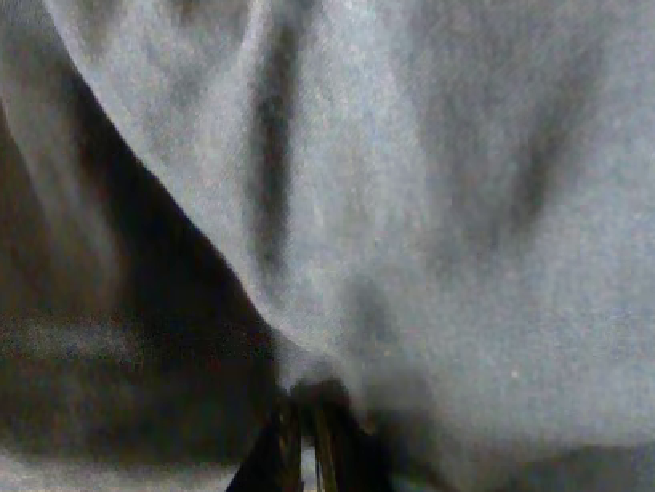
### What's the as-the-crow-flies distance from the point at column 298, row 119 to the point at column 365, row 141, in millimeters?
About 12 millimeters.

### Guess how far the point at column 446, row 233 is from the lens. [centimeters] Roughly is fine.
8 centimeters or so.

